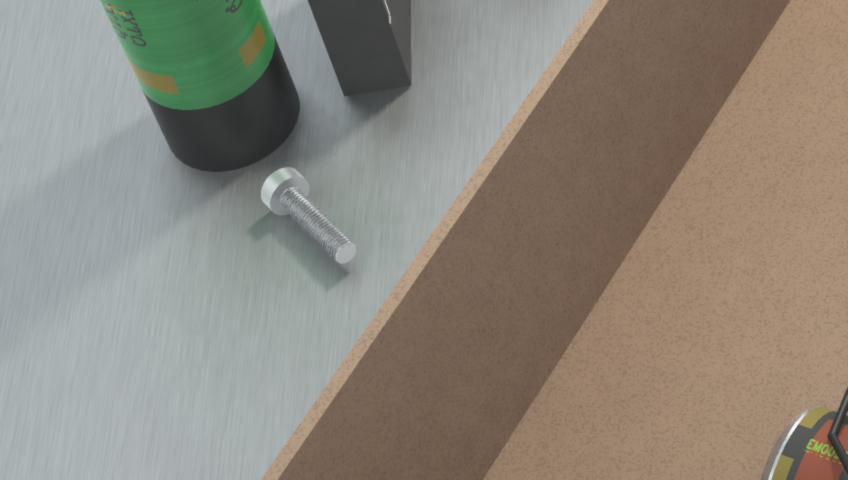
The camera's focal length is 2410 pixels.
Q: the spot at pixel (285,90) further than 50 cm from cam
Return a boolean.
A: True
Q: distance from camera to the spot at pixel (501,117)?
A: 100.1 cm.
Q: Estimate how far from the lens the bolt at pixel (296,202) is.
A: 97.8 cm.
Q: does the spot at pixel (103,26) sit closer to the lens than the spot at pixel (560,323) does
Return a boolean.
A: False
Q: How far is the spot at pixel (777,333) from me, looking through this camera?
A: 89.7 cm.
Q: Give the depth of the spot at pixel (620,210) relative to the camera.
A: 92.0 cm.
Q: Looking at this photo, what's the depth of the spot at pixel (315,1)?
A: 98.4 cm.
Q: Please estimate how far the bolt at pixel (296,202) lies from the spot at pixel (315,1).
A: 8.3 cm.
